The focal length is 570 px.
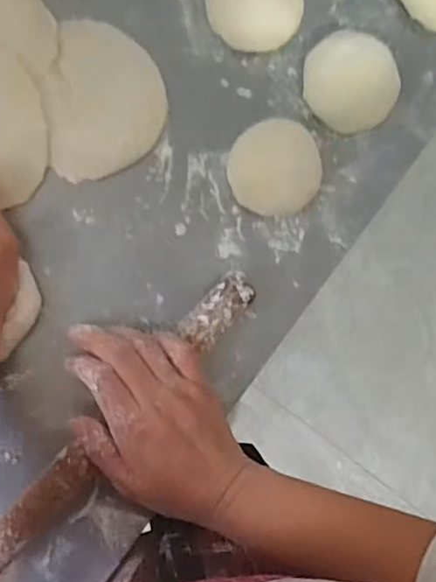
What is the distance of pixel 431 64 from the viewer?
461mm

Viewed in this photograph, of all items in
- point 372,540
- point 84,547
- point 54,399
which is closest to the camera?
point 372,540

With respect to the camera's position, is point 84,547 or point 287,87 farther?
point 287,87

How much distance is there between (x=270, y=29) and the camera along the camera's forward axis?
413 millimetres

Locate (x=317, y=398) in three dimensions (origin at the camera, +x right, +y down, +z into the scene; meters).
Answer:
(0.225, 0.244, 1.292)

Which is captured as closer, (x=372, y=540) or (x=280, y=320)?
(x=372, y=540)

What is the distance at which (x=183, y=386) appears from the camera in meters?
0.371

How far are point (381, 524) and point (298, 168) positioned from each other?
23.9cm

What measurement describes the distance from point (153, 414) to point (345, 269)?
1009 millimetres

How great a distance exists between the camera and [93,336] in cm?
37.7

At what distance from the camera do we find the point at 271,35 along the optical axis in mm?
416

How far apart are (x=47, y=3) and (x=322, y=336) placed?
3.303 ft

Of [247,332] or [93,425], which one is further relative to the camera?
[247,332]

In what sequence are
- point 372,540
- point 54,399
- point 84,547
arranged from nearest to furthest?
point 372,540
point 84,547
point 54,399

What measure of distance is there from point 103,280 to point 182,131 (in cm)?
12.2

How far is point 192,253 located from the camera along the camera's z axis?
420 mm

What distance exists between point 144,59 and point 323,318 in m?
0.956

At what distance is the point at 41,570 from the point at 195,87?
0.367 meters

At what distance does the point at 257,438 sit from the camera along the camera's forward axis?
4.066 ft

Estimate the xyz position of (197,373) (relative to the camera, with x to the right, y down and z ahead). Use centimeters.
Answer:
(-1.4, 5.6, 38.4)

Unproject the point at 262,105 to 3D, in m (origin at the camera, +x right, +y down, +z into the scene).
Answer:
(0.033, -0.137, 0.438)

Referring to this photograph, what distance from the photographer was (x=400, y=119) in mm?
456

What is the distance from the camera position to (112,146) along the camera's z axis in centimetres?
40.5
